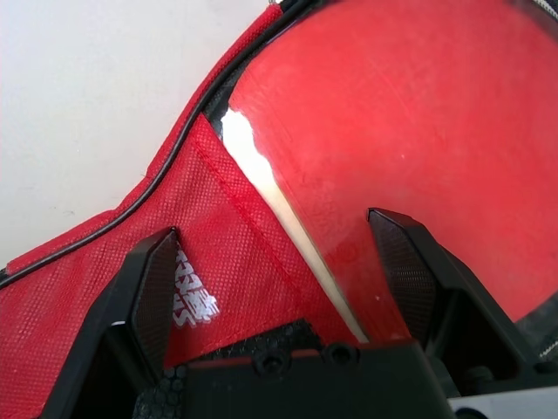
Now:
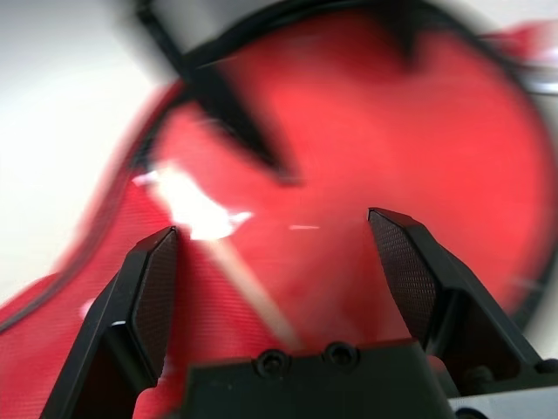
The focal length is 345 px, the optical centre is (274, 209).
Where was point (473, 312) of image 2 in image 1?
on the gripper
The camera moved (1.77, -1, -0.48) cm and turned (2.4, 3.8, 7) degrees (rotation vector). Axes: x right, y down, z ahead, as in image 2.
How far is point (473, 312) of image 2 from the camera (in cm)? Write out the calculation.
In image 1: it moves with the camera, so can't triangulate
Depth by eye ≈ 7.7 cm
